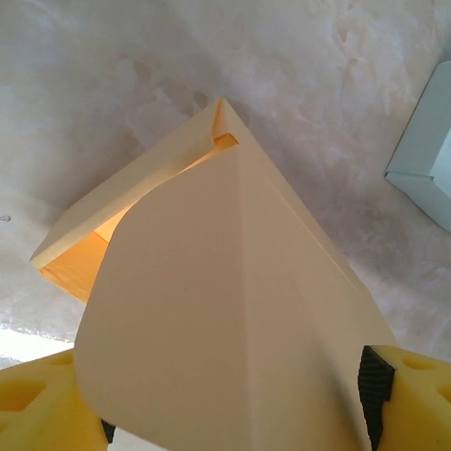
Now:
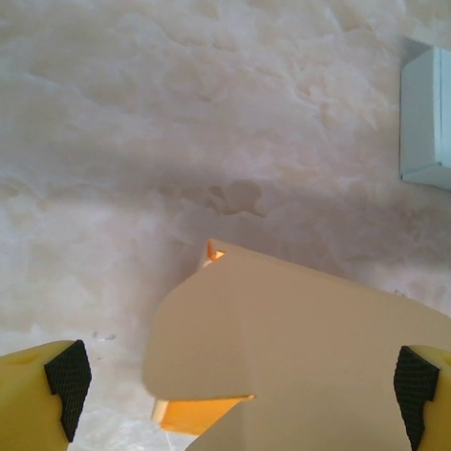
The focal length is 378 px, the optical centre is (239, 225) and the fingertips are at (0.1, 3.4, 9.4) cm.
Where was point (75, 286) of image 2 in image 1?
out of view
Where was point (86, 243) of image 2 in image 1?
[12, 87]
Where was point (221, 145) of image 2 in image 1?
[228, 47]
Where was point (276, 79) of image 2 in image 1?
[319, 2]
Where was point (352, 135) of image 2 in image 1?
[363, 108]
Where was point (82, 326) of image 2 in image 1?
out of view
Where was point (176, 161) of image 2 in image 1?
[168, 37]
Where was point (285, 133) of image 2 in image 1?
[300, 70]
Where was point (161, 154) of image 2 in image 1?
[153, 18]
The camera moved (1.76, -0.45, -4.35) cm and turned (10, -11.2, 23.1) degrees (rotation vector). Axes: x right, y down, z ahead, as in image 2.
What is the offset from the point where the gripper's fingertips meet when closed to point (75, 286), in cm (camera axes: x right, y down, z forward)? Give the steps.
Same point in image 1: out of view, so can't triangulate
Depth ≈ 23.4 cm
Right of the camera = (x − centre x) × depth ÷ focal length = (75 − 239) × 23.4 ÷ 378 = -10.2 cm
Down from the camera = (y − centre y) × depth ÷ focal length = (286 − 225) × 23.4 ÷ 378 = 3.8 cm
Offset = (right, down, depth) − fingertips = (-10.2, 3.8, 23.4) − (0.1, 3.4, 9.4) = (-10.3, 0.4, 14.0) cm
If I closed now, would that point be between the fingertips? no
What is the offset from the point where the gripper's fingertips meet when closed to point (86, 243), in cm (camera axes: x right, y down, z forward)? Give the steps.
Same point in image 1: (12, 87)
Lens distortion: small
With the camera's turn undone = (12, 87) rotated by (-10, 11.2, -23.1) degrees = (88, 239)
Parallax in y = 239 − 243 = -4 px, too small to triangulate
Depth ≈ 23.9 cm
Right of the camera = (x − centre x) × depth ÷ focal length = (86 − 239) × 23.9 ÷ 378 = -9.7 cm
Down from the camera = (y − centre y) × depth ÷ focal length = (243 − 225) × 23.9 ÷ 378 = 1.1 cm
Offset = (right, down, depth) − fingertips = (-9.7, 1.1, 23.9) − (0.1, 3.4, 9.4) = (-9.8, -2.3, 14.5) cm
If I closed now, would that point be between the fingertips? no
